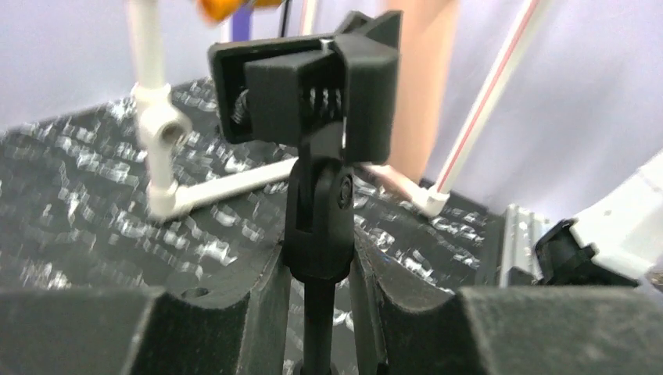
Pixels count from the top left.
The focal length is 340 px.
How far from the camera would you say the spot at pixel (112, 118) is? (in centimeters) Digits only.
59.1
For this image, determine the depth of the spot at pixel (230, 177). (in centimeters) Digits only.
49.8
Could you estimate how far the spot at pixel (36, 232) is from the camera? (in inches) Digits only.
14.9
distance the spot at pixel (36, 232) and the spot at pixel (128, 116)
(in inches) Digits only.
11.7
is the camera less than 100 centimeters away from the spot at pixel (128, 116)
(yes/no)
yes
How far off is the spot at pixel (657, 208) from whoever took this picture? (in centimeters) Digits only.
29.3
